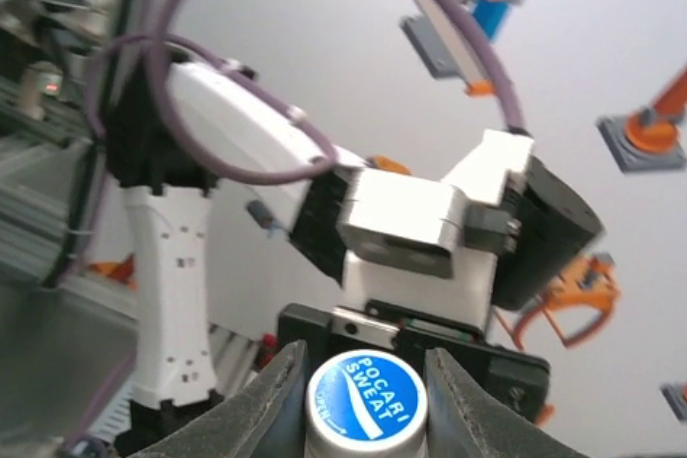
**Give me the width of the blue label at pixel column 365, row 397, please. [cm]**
Approximately 2.3 centimetres.

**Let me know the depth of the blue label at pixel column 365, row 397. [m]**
It's roughly 0.128 metres from the lens.

